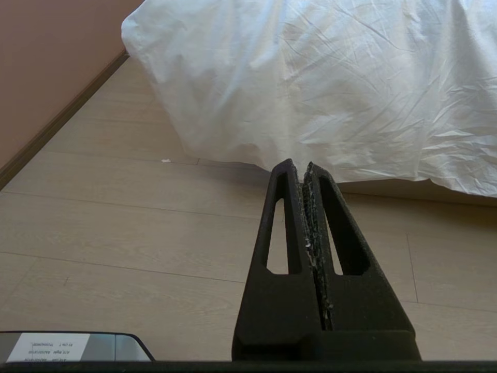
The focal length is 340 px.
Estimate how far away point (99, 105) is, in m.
1.338
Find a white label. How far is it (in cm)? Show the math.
Location: (39, 346)
Opposite edges: (14, 347), (85, 347)
Size in pixels = 85 - 14 = 71 px
True size ~ 9.8 cm
Distance = focal length * true size / size in pixels = 340 * 9.8 / 71 = 46.9 cm
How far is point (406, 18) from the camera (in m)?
0.585
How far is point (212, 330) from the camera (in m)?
0.721
